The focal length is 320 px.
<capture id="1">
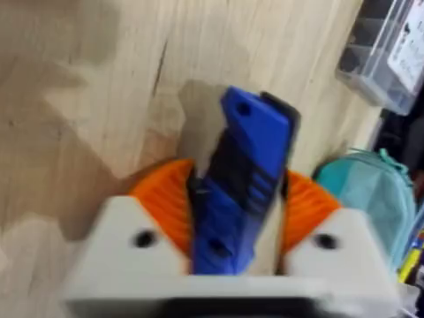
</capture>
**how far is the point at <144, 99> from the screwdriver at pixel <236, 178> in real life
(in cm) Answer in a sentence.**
I'd say 6.6 cm.

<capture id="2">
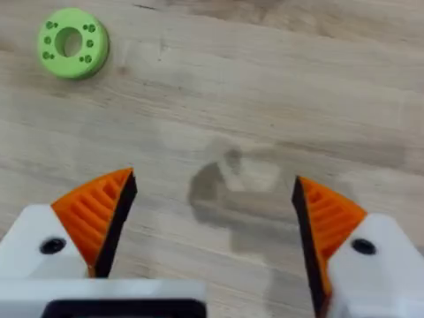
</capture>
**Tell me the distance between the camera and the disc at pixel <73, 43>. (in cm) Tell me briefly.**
Roughly 41.6 cm.

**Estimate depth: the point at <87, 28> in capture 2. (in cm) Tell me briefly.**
Estimated at 40.3 cm.

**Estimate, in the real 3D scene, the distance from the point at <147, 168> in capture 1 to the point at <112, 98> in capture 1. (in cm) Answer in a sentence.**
They're about 4.8 cm apart.

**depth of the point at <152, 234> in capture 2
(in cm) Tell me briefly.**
41.0 cm or so.

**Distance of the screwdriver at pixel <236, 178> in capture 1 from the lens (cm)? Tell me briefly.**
Maybe 17.7 cm.

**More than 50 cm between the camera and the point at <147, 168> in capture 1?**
No.

